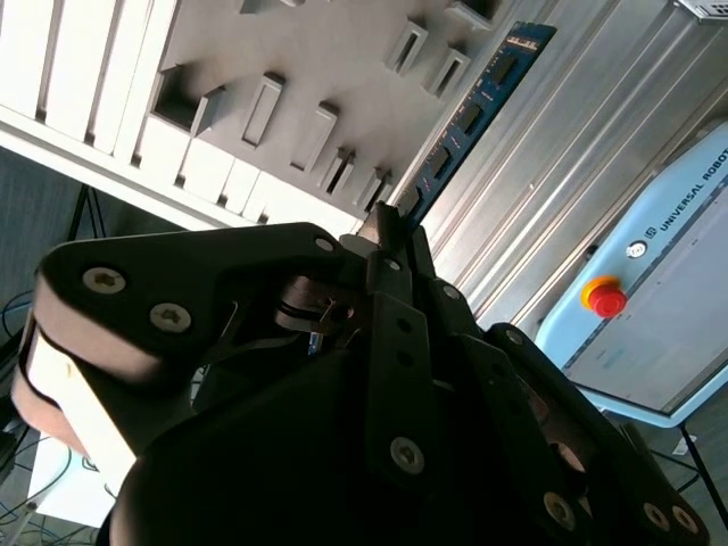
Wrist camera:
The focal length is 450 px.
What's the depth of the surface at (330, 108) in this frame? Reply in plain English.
From the viewpoint of this photo, the surface at (330, 108) is 0.360 m away.
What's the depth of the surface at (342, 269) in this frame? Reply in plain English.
From the viewpoint of this photo, the surface at (342, 269) is 0.121 m away.
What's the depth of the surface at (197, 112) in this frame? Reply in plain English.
From the viewpoint of this photo, the surface at (197, 112) is 0.327 m away.
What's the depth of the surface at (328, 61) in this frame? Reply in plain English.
From the viewpoint of this photo, the surface at (328, 61) is 0.343 m away.
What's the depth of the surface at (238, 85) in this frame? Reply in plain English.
From the viewpoint of this photo, the surface at (238, 85) is 0.352 m away.
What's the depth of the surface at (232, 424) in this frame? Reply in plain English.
From the viewpoint of this photo, the surface at (232, 424) is 0.066 m away.
